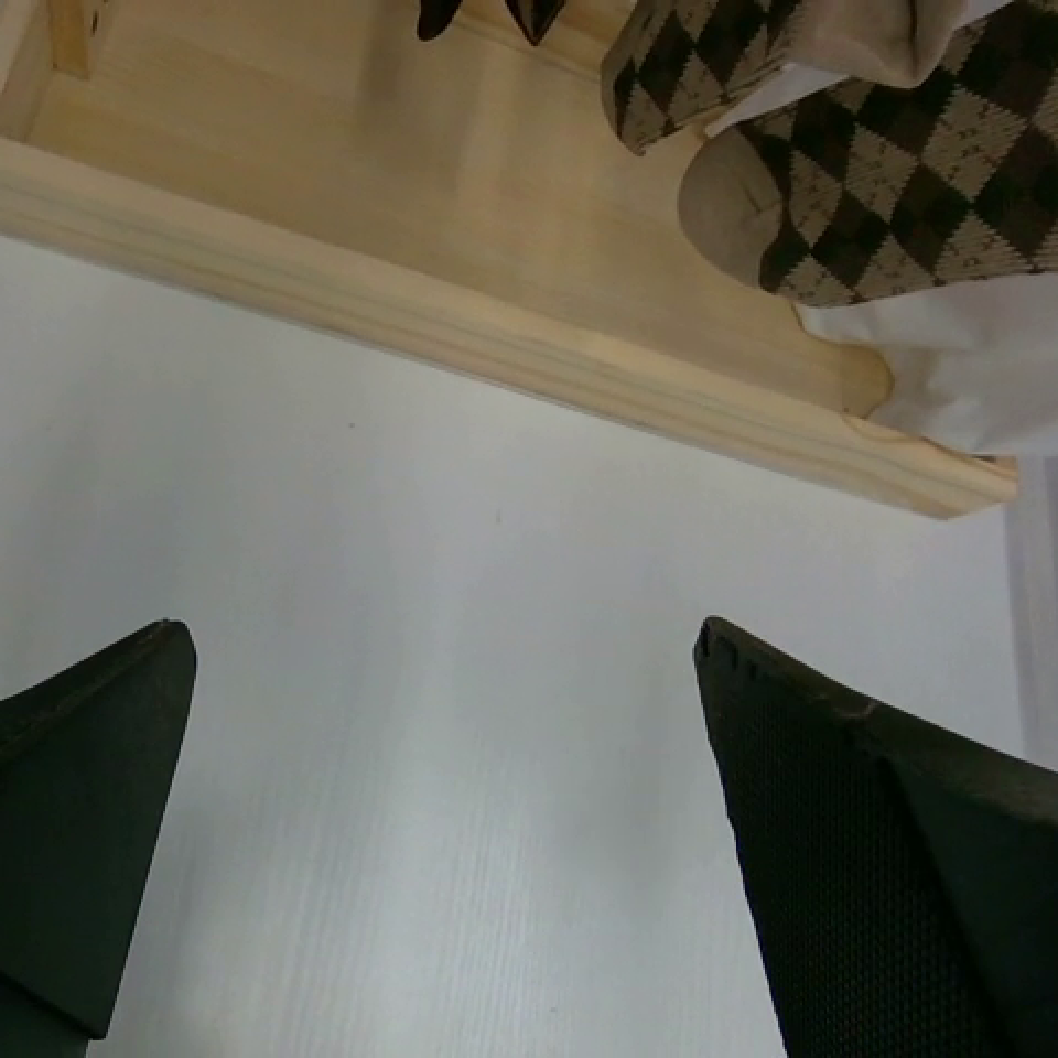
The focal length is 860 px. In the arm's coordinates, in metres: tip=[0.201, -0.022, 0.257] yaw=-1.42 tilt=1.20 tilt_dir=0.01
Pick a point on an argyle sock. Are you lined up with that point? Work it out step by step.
Argyle sock: at (862, 192)
Spot straight below the gripper: (259, 738)
Error right in the image: about 0.169 m
Error up in the image: about 0.171 m
Image right, in the arm's axes = (cos(yaw), sin(yaw)) = (cos(-1.42), sin(-1.42)) = (0.150, -0.989)
Image up, in the arm's axes = (-sin(yaw), cos(yaw)) = (0.989, 0.150)
Move = error right * image right + error up * image up = 0.169 * (0.150, -0.989) + 0.171 * (0.989, 0.150) = (0.194, -0.141) m
Target = tip + move = (0.201, -0.022) + (0.194, -0.141) = (0.395, -0.163) m
Length of the move = sqrt(0.194^2 + (-0.141)^2) = 0.240 m
Lined up (within 0.02 m)? 0.240 >= 0.02, so no
